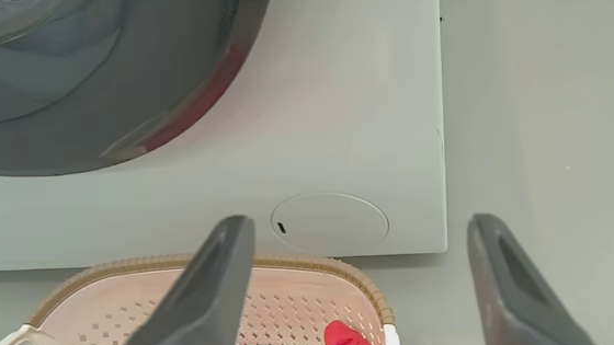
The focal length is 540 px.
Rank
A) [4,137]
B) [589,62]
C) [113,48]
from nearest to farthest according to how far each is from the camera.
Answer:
[113,48] < [4,137] < [589,62]

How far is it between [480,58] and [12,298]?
26.50 inches

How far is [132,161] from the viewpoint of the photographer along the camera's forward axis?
0.46 metres

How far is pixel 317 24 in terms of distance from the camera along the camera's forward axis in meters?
0.35

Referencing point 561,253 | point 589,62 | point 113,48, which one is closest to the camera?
point 113,48

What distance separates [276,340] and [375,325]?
0.12 metres

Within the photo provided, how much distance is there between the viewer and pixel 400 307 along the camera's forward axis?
20.43 inches

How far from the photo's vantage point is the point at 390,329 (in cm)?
34.1

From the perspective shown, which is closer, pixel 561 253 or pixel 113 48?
pixel 113 48

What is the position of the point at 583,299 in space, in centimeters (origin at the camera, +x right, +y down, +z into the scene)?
(26.2, 12.0, 47.6)

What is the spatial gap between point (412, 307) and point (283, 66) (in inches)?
10.78

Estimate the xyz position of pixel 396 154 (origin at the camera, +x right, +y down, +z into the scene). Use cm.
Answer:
(7.2, -1.4, 42.8)

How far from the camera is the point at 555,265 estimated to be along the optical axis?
1.669 ft

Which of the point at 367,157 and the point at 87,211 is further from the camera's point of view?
the point at 87,211

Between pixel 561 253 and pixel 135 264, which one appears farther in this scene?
pixel 561 253

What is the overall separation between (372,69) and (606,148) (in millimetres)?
381

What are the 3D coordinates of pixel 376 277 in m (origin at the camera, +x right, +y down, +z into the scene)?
(0.072, 0.109, 0.550)

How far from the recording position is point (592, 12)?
783 mm

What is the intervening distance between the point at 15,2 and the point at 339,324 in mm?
314

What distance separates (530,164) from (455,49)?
0.25 m

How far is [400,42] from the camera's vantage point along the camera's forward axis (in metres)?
0.35

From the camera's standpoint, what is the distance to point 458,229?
0.56m

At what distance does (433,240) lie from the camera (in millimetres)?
505
